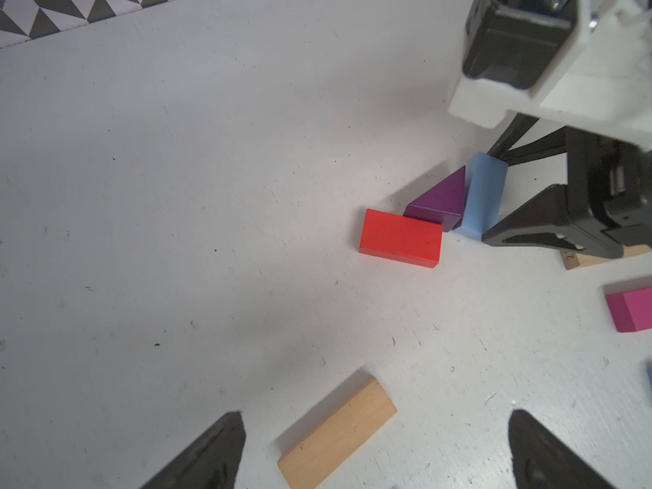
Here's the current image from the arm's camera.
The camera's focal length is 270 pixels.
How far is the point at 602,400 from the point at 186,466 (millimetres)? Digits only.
261

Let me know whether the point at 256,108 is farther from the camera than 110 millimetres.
Yes.

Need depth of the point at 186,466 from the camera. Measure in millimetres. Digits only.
68

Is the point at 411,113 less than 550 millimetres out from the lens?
Yes.

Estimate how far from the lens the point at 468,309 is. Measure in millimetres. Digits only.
194

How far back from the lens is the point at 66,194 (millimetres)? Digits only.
235

